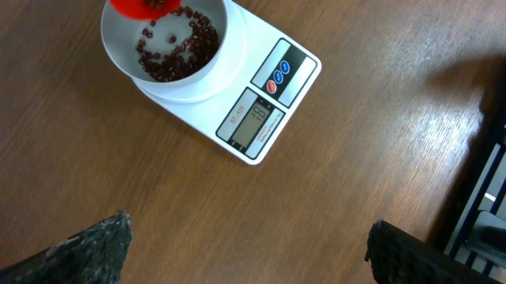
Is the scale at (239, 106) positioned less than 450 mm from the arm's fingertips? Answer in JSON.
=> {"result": true}
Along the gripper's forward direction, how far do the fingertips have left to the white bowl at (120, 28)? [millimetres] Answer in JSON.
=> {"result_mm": 212}
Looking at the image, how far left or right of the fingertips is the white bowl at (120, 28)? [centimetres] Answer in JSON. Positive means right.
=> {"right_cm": -13.5}
